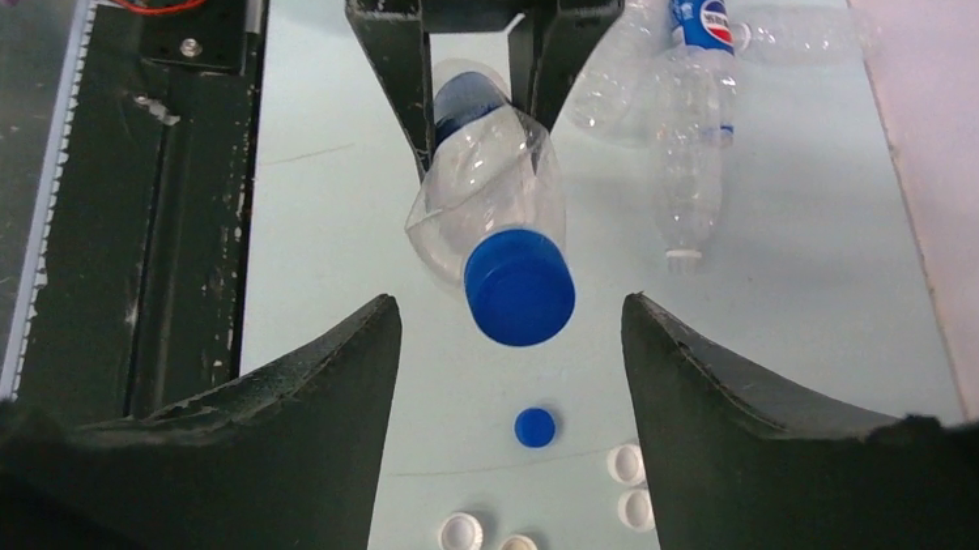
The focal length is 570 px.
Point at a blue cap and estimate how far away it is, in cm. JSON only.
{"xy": [520, 291], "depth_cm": 15.0}
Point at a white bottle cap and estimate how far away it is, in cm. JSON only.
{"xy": [624, 457], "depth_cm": 45.7}
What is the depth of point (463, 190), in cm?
20.2
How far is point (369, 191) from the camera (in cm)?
46.0
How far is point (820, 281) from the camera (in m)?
0.58
